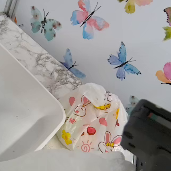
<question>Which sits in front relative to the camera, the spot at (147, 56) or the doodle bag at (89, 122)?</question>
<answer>doodle bag at (89, 122)</answer>
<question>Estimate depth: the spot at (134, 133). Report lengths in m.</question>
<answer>0.124</answer>
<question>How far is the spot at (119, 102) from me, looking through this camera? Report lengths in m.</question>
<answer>0.510</answer>
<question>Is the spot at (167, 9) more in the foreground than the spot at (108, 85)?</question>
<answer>Yes</answer>
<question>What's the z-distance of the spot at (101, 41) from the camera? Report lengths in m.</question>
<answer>0.791</answer>
